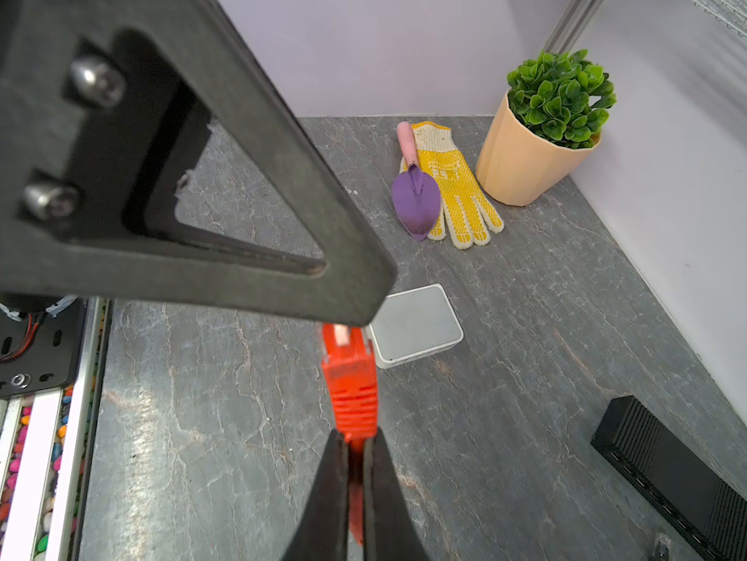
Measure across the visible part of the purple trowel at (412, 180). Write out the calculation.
Actual size ≈ 6.1 cm
Edges: (392, 190), (428, 173)
Size in pixels = sqrt((428 - 392)^2 + (190 - 173)^2) = 40 px
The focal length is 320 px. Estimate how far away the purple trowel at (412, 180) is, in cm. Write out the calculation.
Distance from the camera = focal length * actual size / size in pixels = 320 * 6.1 / 40 = 48.8 cm
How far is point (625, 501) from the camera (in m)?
0.327
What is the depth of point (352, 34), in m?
0.503
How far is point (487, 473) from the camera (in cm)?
32.0
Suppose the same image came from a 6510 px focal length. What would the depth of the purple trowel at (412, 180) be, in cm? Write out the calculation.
Distance from the camera = focal length * actual size / size in pixels = 6510 * 6.1 / 40 = 992.8 cm
